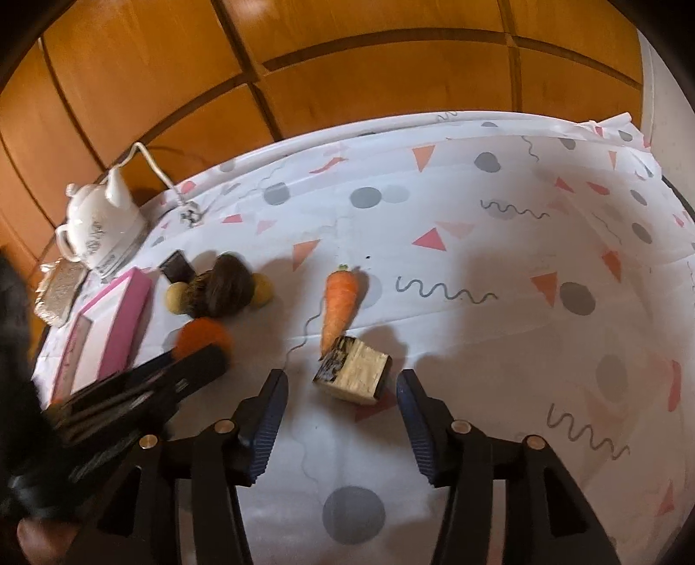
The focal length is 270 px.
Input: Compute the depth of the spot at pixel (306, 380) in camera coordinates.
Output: 15 cm
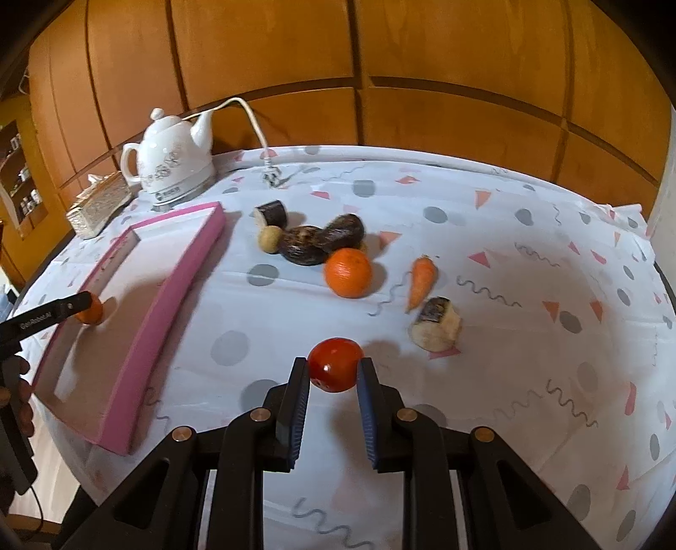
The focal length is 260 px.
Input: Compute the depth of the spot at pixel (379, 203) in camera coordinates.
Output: 32 cm
